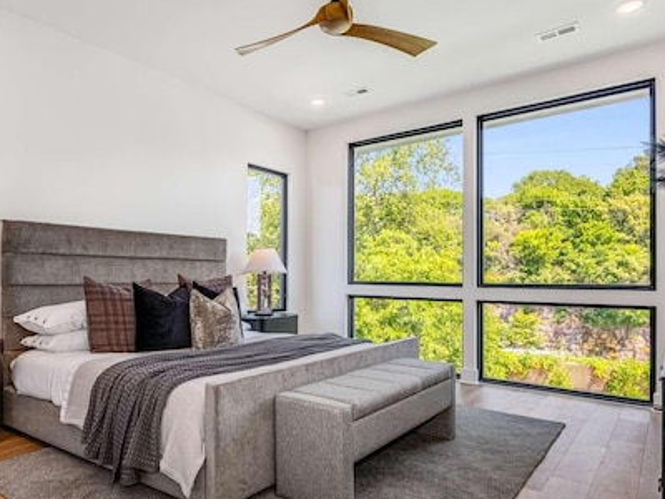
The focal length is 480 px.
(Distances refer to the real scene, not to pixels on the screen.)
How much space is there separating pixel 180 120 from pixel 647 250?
432 centimetres

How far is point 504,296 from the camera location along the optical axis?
476 cm

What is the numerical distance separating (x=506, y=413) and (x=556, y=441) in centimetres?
59

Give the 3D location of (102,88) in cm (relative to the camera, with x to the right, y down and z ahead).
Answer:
(-194, -134, 403)

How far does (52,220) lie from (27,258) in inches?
17.2

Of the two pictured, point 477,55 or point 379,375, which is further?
point 477,55

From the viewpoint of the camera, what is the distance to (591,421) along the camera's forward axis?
3.63 m

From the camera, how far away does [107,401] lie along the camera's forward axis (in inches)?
94.5

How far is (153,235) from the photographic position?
425 cm

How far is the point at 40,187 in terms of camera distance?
3597 millimetres

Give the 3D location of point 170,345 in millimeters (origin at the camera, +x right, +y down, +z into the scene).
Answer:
(-1132, 668, 3260)

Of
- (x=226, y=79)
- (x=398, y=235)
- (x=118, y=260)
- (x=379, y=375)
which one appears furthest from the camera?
(x=398, y=235)

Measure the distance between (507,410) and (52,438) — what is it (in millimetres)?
3295

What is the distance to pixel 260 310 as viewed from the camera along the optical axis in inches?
204

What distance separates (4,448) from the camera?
9.35 feet

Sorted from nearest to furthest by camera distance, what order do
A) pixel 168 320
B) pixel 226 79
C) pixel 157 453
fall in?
pixel 157 453, pixel 168 320, pixel 226 79

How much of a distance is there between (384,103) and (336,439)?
417 centimetres

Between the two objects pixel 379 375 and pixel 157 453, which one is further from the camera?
pixel 379 375

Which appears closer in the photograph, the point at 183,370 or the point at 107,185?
the point at 183,370

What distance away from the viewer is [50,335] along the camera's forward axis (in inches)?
123

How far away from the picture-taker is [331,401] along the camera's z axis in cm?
221

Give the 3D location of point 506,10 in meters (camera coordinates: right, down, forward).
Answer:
(1.22, -1.68, 3.60)

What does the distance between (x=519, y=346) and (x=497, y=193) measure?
1513mm
